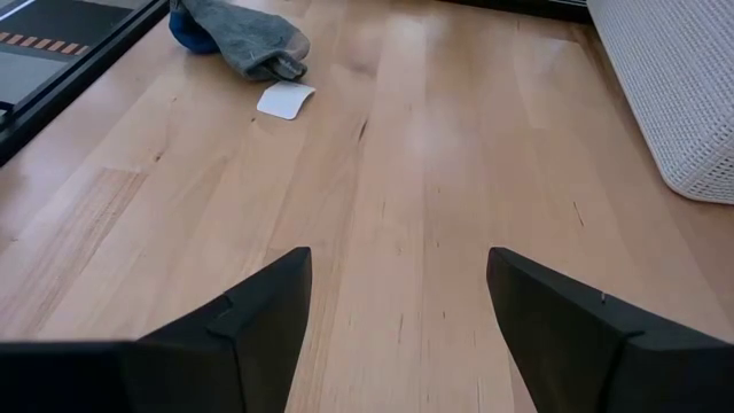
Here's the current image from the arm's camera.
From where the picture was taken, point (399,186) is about 272 mm away.
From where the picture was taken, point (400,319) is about 207 mm away.
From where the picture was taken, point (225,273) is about 215 mm away.
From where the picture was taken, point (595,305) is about 70 mm away.
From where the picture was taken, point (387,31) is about 429 mm away.
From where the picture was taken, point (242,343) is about 60 mm away.
